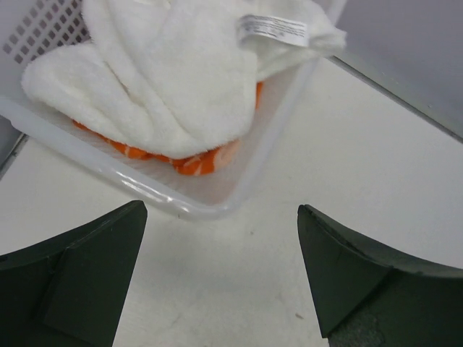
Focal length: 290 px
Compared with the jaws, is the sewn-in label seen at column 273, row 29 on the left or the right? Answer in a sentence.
Measured against the claw, the sewn-in label seen at column 273, row 29 lies right.

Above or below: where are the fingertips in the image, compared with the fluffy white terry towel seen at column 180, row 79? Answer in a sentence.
In the image, the fingertips are below the fluffy white terry towel seen at column 180, row 79.

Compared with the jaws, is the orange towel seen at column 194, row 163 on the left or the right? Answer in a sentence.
Measured against the claw, the orange towel seen at column 194, row 163 lies left.

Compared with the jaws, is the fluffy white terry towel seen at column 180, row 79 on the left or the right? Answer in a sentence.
Measured against the claw, the fluffy white terry towel seen at column 180, row 79 lies left.

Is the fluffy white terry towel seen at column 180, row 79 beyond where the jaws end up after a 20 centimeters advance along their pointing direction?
no

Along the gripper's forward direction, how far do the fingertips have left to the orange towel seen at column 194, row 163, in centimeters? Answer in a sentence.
The fingertips would draw even with the orange towel seen at column 194, row 163 after a forward move of 13.2 centimeters.

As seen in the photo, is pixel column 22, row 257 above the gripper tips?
No.

